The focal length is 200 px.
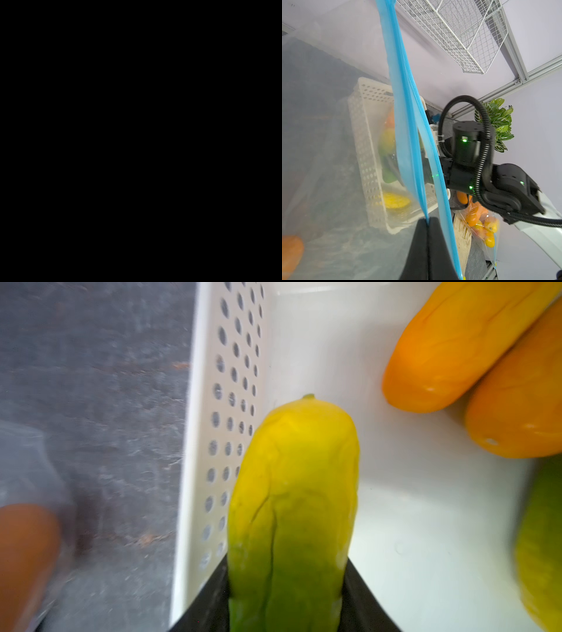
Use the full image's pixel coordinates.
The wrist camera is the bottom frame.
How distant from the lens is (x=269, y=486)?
0.216ft

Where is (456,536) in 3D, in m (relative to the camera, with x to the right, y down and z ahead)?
(0.121, 0.054, 0.136)

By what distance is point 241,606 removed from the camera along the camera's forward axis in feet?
0.23

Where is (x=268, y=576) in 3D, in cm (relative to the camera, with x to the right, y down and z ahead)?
(-0.5, 3.9, 6.6)

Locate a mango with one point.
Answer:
(292, 493)

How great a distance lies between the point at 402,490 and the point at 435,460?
30 mm

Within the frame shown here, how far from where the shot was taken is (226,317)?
114mm

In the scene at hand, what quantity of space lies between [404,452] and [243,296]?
152mm

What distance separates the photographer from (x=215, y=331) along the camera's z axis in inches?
4.20

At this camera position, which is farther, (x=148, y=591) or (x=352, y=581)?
(x=148, y=591)

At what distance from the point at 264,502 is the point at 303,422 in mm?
29

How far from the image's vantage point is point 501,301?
0.10m

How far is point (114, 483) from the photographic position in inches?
8.30

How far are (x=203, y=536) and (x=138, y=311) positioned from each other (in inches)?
9.21

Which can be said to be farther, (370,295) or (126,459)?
(126,459)

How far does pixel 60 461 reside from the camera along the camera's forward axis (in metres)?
0.23

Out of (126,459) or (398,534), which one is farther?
(126,459)

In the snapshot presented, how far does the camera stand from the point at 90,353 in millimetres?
222
